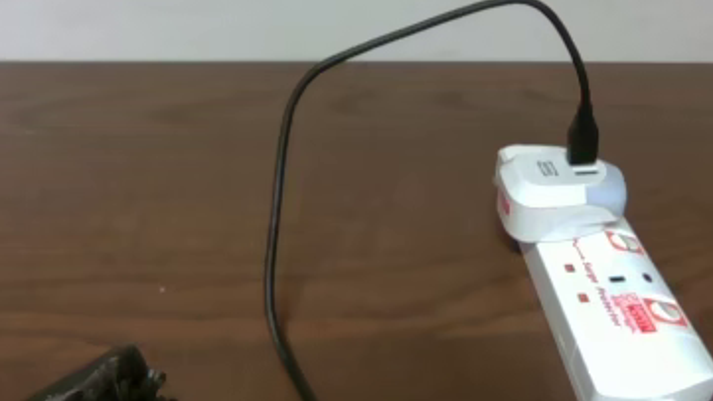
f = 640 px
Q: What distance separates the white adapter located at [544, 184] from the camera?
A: 13.3 in
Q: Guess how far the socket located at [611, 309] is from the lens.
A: 11.7 in
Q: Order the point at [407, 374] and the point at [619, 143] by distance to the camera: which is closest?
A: the point at [407, 374]
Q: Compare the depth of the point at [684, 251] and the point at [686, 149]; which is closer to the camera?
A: the point at [684, 251]
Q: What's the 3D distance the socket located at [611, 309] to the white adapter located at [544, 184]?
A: 3.0 in
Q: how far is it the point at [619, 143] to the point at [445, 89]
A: 6.1 in
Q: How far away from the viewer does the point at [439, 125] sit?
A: 19.5 in
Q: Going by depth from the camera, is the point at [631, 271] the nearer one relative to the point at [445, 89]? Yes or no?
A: yes
